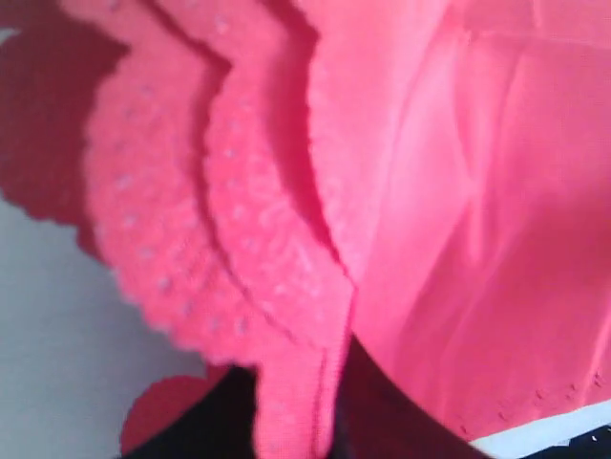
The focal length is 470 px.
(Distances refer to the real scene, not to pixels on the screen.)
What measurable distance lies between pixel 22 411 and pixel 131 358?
45 millimetres

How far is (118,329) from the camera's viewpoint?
0.662 feet

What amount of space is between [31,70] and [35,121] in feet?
0.057

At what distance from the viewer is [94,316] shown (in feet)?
0.643

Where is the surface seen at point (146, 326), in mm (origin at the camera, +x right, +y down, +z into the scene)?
(-68, 52, 206)

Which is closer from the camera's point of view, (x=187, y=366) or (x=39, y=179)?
(x=39, y=179)

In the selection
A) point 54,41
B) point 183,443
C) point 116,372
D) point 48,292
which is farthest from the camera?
point 116,372

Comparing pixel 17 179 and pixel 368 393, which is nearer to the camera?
pixel 368 393

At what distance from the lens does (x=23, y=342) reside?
0.187 m

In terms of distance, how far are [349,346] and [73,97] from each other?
134 millimetres

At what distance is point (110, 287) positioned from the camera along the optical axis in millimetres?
195

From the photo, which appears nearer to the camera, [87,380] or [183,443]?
[183,443]

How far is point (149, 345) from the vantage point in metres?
0.210

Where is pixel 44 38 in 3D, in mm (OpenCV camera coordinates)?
(-87, -56, 158)

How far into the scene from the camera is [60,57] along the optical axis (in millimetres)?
162

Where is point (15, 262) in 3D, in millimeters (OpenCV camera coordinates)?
(-108, 20, 177)

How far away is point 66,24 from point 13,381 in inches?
5.47

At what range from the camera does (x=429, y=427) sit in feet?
0.219

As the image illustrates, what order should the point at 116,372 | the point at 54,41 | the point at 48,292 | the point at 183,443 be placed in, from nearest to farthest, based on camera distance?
the point at 183,443, the point at 54,41, the point at 48,292, the point at 116,372

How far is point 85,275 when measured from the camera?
0.189 metres

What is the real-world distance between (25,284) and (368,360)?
0.497 ft

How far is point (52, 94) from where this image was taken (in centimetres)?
16.5

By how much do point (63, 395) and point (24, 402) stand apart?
1.4 centimetres
